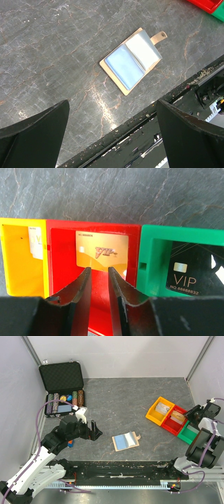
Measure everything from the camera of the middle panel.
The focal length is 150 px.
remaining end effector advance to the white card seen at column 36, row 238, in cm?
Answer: 11.0
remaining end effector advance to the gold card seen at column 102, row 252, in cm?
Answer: 4.6
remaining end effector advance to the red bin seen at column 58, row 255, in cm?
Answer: 4.2
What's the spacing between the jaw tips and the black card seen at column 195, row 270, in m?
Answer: 0.089
